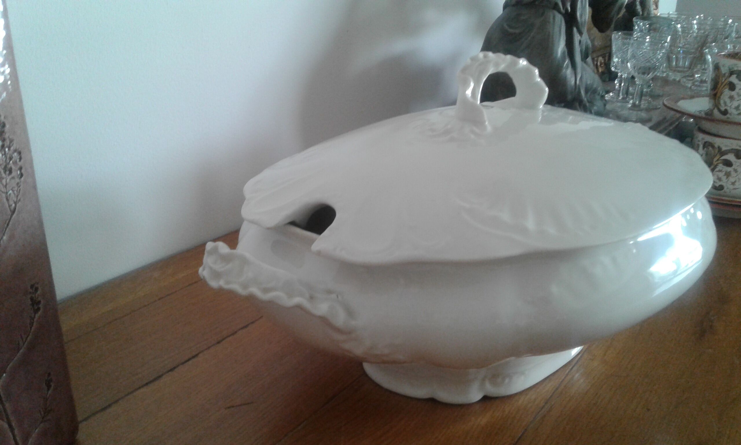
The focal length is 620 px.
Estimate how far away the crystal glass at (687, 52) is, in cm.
119.5
